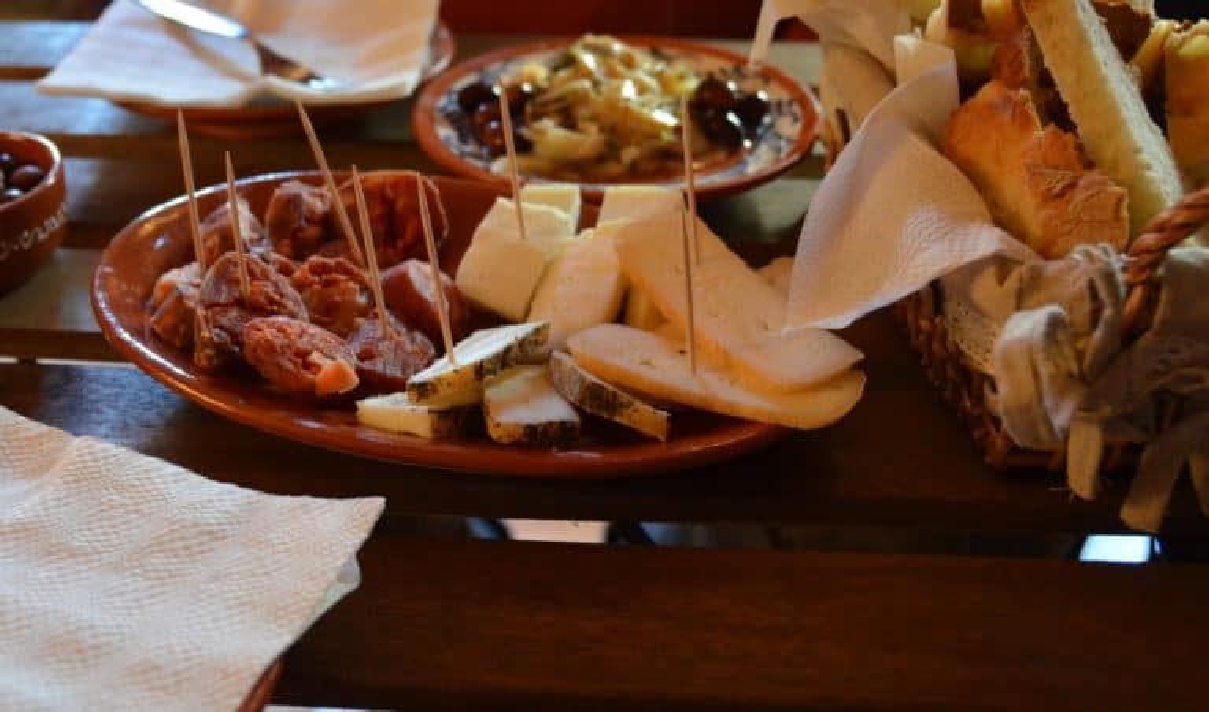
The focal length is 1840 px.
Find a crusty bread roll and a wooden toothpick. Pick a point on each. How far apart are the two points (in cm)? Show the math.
Crusty bread roll: pixel (1033, 174), depth ≈ 63.5 cm
Wooden toothpick: pixel (435, 271), depth ≈ 66.7 cm
Gap across the image ≈ 21.2 cm
Depth gap = 66.7 − 63.5 = 3.2 cm
Straight-line distance = √(gap across the image² + depth gap²) = √(21.2² + 3.2²) = 21.4 cm
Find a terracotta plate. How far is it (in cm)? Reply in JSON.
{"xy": [337, 424], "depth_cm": 64.9}
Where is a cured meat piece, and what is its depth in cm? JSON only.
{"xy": [236, 309], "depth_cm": 68.9}
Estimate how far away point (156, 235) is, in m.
0.757
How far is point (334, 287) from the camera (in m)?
0.717
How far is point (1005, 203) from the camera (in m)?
0.652
